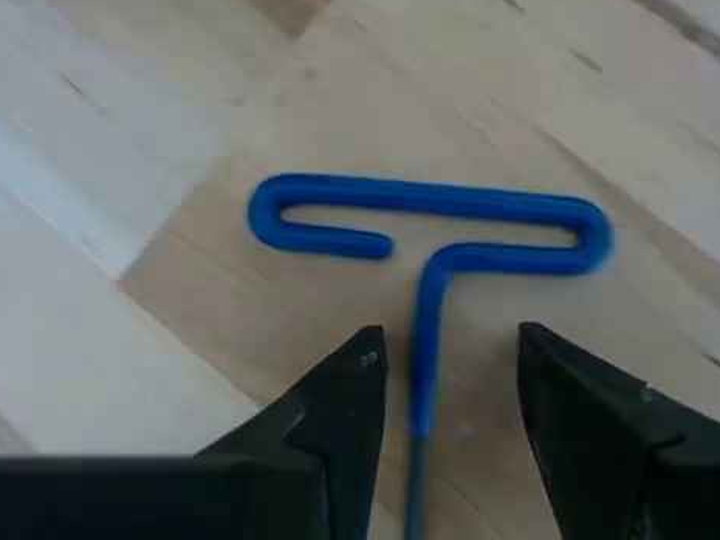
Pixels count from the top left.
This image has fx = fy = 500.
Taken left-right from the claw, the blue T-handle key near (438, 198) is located 0.002 m left.
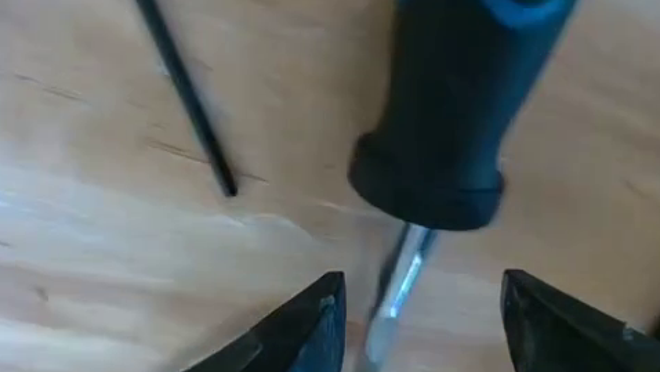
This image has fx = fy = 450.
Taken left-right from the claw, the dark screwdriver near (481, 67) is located 0.007 m right.
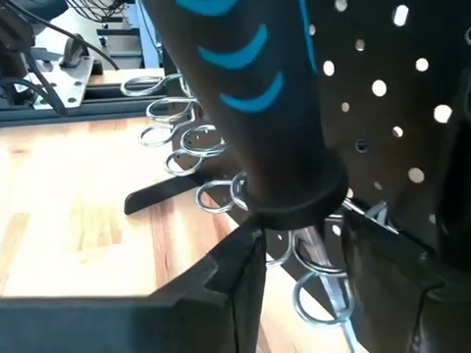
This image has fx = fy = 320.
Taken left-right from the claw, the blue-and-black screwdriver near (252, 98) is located 0.014 m left.
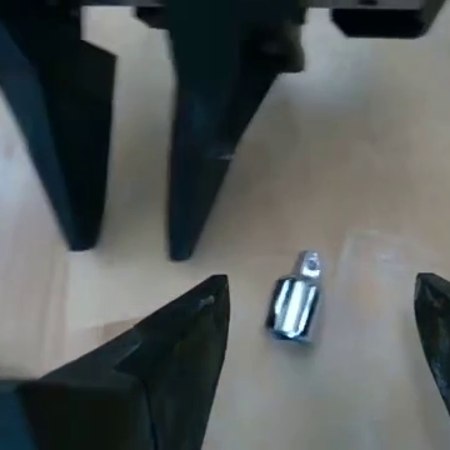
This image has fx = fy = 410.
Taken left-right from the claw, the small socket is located 0.008 m left.
